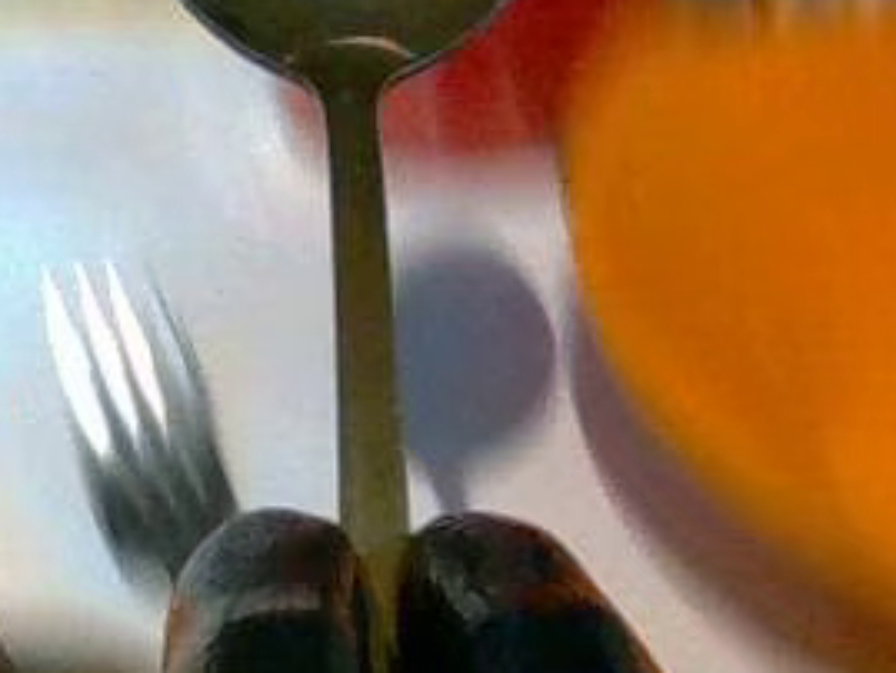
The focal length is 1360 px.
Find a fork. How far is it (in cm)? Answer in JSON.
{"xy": [124, 361], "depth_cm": 28.8}
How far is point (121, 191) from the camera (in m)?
0.347
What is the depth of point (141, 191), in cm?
34.6
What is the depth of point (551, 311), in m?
0.293
